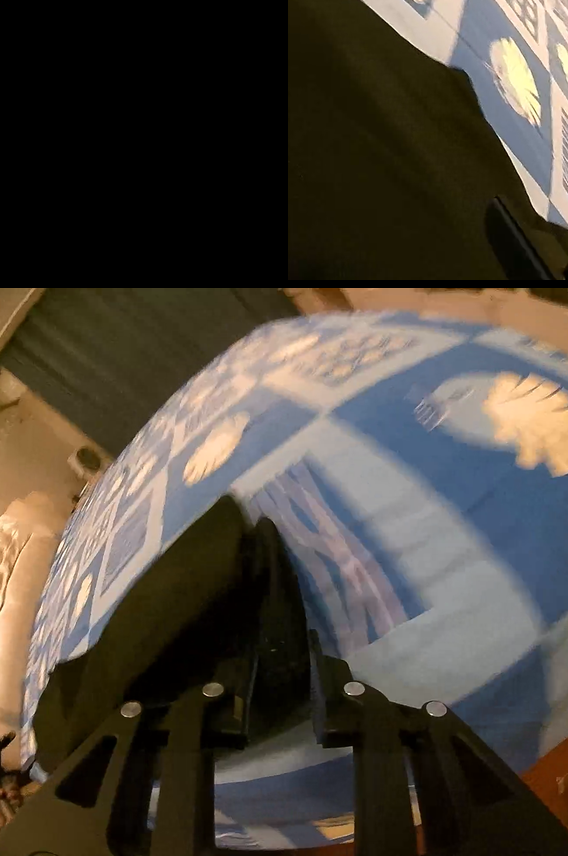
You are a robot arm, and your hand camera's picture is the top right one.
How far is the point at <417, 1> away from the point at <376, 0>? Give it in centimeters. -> They're about 6.0 centimeters apart.
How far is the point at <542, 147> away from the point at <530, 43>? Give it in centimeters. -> They're about 19.4 centimeters apart.
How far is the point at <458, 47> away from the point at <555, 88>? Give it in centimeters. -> They're about 28.7 centimeters apart.
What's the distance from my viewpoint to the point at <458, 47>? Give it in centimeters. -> 34.0 centimeters or so.
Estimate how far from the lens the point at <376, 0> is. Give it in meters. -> Close to 0.268 meters.
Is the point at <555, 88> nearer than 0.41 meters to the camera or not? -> No.
